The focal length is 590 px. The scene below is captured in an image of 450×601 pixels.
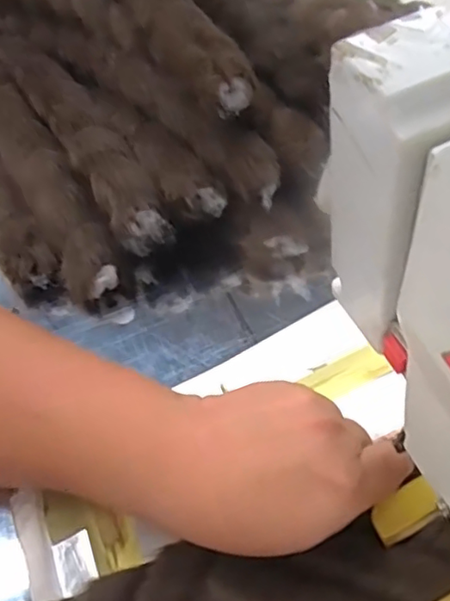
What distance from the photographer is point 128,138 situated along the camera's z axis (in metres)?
0.455

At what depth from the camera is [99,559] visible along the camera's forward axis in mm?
338

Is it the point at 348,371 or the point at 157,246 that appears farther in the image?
the point at 157,246

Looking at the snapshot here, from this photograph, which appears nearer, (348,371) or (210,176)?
(348,371)

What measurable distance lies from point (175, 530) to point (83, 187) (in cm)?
26.5

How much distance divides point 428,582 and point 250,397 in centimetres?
12.9

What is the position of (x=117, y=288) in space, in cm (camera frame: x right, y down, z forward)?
(-7.9, -1.0, 45.6)

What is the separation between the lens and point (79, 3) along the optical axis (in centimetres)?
49.4

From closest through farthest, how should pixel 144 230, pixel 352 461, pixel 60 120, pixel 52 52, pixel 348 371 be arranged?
pixel 352 461 < pixel 348 371 < pixel 144 230 < pixel 60 120 < pixel 52 52

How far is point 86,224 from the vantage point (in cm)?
43.5

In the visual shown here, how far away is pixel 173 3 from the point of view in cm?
45.4

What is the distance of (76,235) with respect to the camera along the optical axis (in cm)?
43.4

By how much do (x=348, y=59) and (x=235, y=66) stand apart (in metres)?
0.233

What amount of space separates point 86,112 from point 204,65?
12.4 cm

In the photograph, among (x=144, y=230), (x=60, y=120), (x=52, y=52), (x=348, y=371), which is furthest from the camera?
(x=52, y=52)

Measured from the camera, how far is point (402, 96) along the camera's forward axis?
0.511 feet

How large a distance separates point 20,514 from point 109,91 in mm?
330

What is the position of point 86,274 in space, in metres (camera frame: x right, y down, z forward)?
(-0.095, -0.019, 0.425)

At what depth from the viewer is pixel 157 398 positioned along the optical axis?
32.0cm

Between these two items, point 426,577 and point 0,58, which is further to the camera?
point 0,58

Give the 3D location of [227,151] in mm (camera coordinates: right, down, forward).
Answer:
(3, -111, 433)

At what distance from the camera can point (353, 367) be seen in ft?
1.251

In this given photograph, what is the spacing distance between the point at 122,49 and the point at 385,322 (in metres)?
0.355
